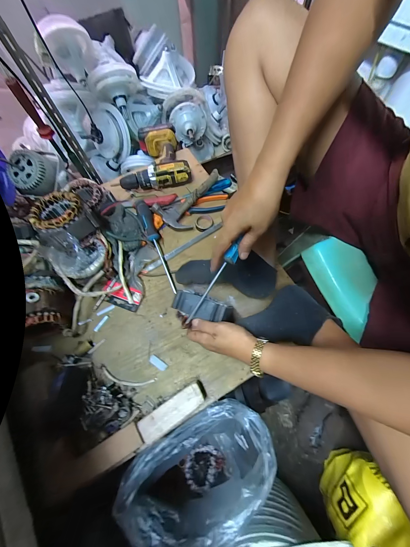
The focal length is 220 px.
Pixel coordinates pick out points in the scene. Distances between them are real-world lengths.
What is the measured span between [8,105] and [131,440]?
926 mm

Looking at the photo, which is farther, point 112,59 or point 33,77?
point 112,59

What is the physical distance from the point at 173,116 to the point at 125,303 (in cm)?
60.8

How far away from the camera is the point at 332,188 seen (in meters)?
0.370

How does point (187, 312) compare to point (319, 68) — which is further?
point (187, 312)

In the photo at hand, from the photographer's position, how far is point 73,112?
632 millimetres

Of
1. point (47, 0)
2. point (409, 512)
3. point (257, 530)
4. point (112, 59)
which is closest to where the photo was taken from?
point (409, 512)

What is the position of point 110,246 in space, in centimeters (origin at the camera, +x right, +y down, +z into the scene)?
(-21.7, -6.2, 49.6)

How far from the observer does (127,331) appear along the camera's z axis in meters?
0.468

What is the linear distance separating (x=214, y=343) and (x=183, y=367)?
0.477 feet

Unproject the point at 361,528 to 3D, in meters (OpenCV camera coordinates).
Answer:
(0.304, 0.497, 0.419)

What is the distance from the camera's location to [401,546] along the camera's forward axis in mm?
352

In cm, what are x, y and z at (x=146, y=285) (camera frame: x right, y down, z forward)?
(-13.9, 2.9, 51.3)

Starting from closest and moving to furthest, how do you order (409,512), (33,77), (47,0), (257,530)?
(409,512), (257,530), (33,77), (47,0)

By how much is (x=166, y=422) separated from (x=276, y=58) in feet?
1.965

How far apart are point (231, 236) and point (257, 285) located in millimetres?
181

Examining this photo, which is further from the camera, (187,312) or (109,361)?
(109,361)

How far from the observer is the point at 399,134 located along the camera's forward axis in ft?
1.153

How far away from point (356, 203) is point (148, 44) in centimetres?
78.5

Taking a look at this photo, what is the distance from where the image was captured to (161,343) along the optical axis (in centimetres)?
45.8

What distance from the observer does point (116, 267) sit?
0.489 m

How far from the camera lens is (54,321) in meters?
0.416

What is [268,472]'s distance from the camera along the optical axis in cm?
35.2
